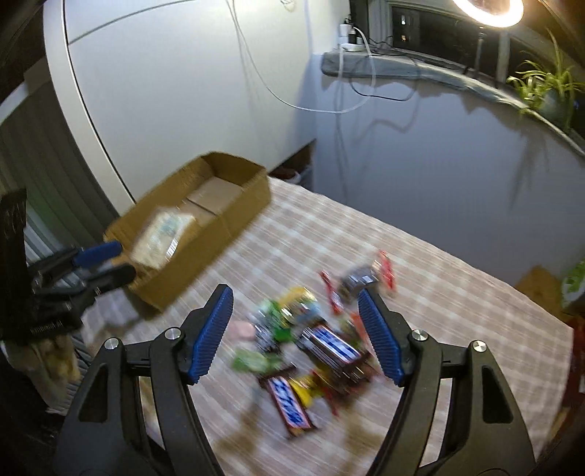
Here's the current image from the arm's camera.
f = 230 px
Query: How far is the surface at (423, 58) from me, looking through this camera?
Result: 0.458 meters
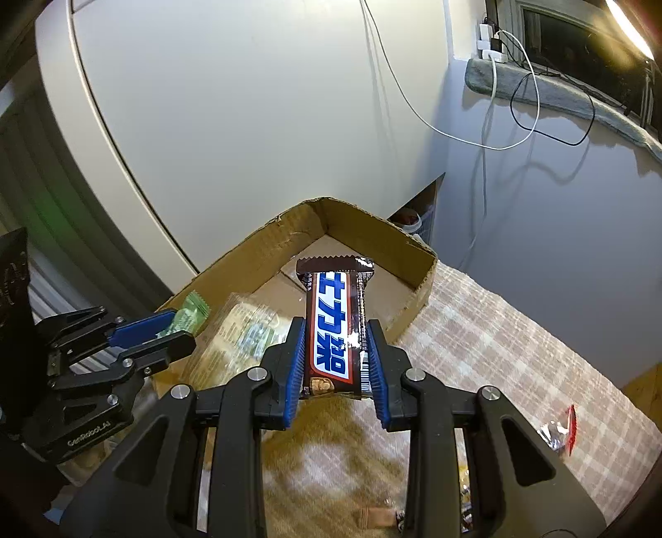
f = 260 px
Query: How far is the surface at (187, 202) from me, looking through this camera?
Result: 0.241 meters
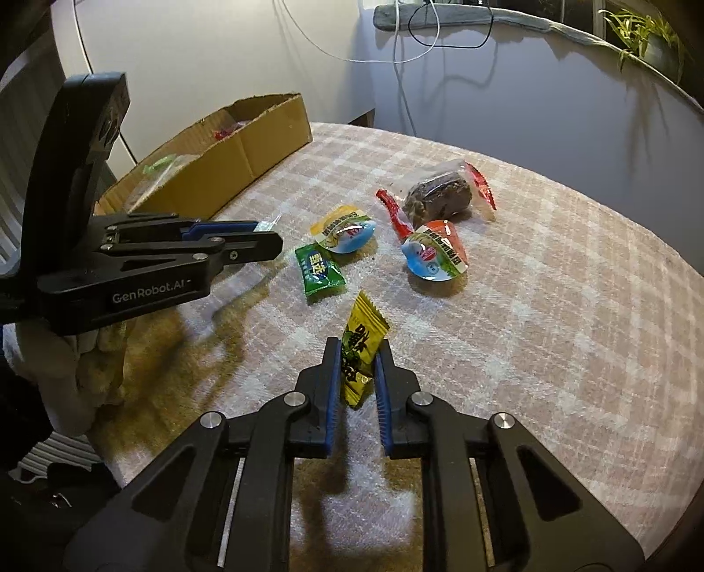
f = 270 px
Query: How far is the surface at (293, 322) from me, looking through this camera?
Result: 0.155 meters
